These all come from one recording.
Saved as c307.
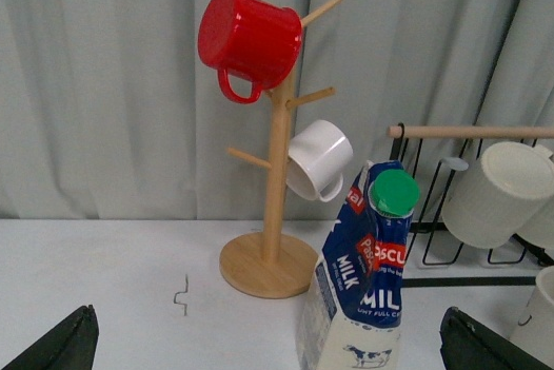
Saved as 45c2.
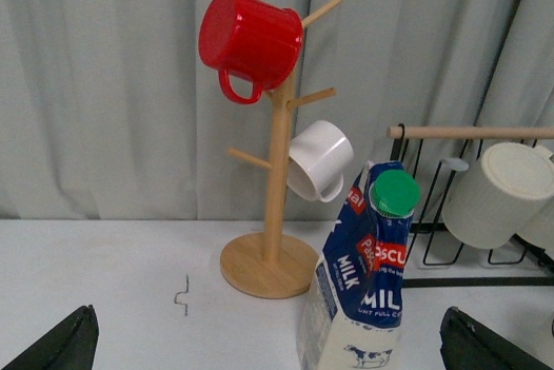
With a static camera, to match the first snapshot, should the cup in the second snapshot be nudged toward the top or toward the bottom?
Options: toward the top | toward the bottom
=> toward the bottom
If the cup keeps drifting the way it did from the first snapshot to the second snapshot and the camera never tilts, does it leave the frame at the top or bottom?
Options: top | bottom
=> top
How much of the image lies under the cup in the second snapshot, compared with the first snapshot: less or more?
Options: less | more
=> more
